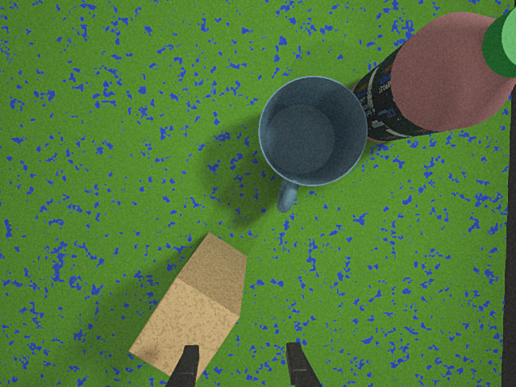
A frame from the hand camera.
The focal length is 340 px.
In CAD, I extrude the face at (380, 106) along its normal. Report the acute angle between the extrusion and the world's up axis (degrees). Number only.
90
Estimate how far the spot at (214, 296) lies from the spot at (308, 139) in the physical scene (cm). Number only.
18.4
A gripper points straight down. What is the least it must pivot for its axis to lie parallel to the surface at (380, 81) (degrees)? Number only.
0
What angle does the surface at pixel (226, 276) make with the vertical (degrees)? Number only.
0
